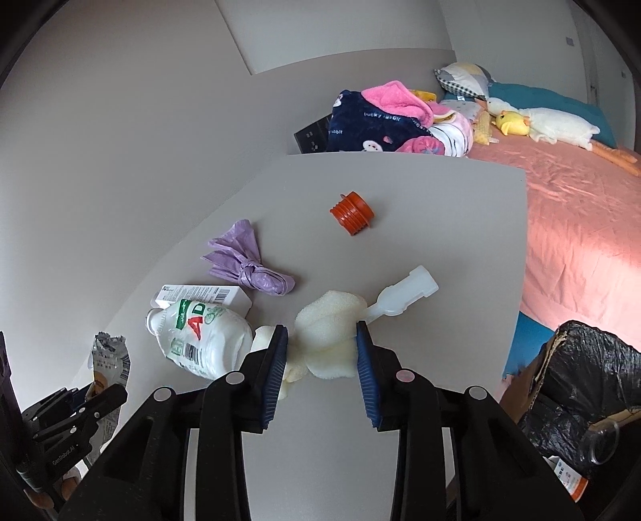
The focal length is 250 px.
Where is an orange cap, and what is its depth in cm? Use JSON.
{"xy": [352, 212], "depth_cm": 23.7}
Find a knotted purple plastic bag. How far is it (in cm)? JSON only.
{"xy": [234, 257], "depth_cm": 27.8}
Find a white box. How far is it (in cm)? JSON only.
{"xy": [232, 297], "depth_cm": 21.3}
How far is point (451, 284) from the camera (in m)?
0.178
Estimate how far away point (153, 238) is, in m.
0.368
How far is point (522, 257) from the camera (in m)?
0.165
